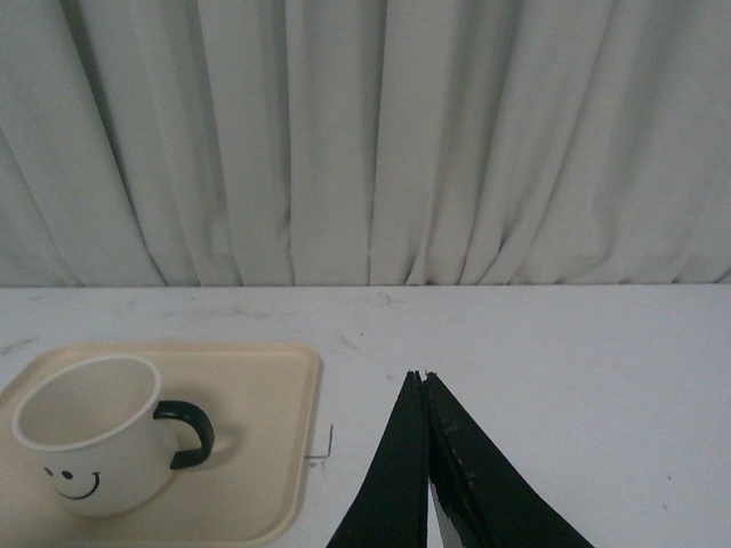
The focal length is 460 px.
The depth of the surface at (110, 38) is 44.7 centimetres.
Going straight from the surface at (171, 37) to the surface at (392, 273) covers 36.3 centimetres.
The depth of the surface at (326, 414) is 43.4 centimetres.
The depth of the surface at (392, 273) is 61.1 centimetres.
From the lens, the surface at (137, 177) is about 52.7 centimetres away.
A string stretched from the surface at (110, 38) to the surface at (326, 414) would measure 42.8 centimetres.
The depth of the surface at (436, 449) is 7.9 centimetres.
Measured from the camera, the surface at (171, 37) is 43.3 centimetres away.
